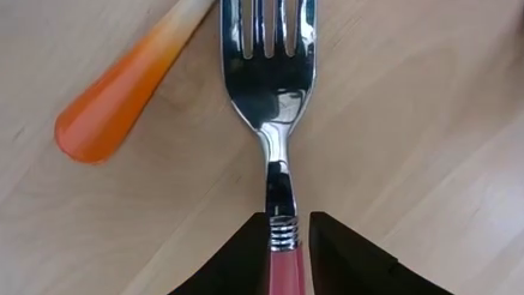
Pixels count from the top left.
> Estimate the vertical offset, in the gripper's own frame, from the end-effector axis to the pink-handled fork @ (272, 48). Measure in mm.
up by 48
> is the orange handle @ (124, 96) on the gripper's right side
No
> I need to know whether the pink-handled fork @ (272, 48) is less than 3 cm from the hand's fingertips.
No
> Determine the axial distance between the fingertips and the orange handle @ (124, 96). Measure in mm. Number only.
12
